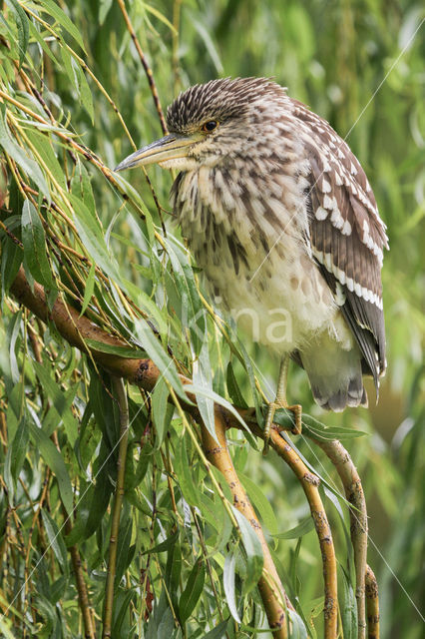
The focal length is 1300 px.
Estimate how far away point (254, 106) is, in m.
1.249
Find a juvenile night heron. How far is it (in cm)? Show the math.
Position in the image: (280, 231)
Endpoints: (206, 84), (364, 404)
Size in the image = sqrt((364 - 206)**2 + (404 - 84)**2) = 357 px
Real size ~ 34.0 cm
Distance from the camera = focal length * real size / size in the image = 1300 * 34.0 / 357 = 123.8 cm
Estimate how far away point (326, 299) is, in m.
1.258
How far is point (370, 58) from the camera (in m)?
1.622
